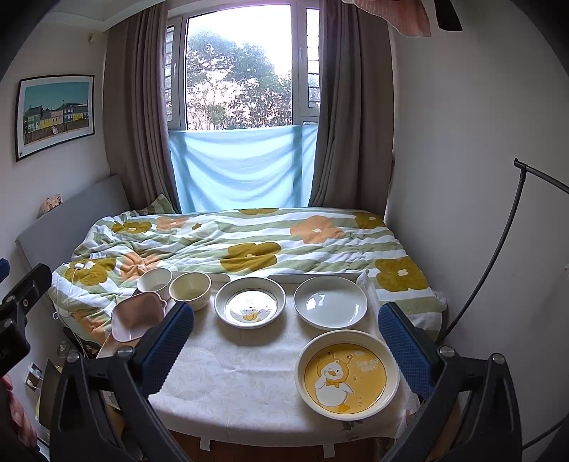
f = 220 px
Prompt: Estimate the true distance between the point at (x=174, y=98) and the large yellow duck plate at pixel (x=346, y=374). Give it in centimeters.
Response: About 194.2 centimeters.

